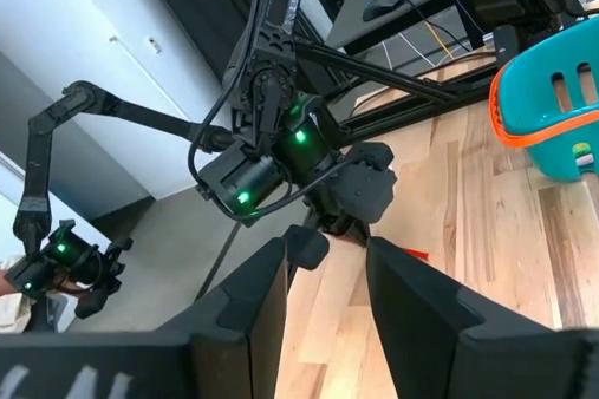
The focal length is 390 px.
Would a 0.5 m advance of the TCP along its approach vector fall short of the basket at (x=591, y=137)? (yes/no)

no

Should the TCP slide left or right to align with the basket?

right

